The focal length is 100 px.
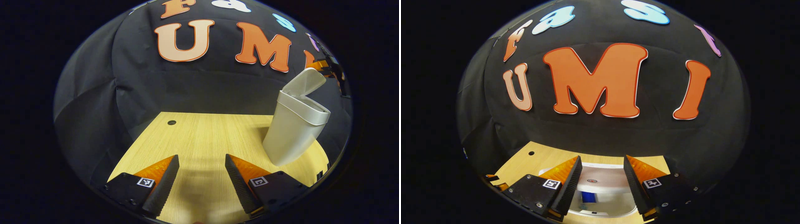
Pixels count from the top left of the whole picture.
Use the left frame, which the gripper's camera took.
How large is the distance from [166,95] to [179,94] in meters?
0.080

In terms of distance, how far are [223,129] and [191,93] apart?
0.272 m

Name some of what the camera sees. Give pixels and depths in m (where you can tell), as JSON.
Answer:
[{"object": "white desktop bin", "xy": [294, 127]}, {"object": "wooden table", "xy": [199, 130], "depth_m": 0.471}]

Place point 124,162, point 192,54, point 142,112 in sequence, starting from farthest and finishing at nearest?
point 142,112 > point 192,54 > point 124,162

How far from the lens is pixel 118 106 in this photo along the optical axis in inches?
16.52

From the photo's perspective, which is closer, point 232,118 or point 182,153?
point 182,153

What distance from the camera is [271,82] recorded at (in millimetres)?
447

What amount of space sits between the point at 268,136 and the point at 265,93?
311mm

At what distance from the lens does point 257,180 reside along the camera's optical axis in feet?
0.202

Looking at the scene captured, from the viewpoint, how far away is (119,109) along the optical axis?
427mm

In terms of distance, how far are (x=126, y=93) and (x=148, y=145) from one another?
13.46 inches

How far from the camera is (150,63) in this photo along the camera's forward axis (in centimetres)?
41.2

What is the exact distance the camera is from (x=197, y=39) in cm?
33.3

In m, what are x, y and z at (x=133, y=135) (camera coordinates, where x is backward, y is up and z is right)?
(-0.539, -0.160, -0.438)

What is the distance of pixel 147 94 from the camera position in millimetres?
516

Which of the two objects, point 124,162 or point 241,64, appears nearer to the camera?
point 124,162

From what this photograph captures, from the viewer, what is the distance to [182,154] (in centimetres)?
34.3

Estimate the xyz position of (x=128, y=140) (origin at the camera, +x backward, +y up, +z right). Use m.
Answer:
(-0.509, -0.195, -0.466)
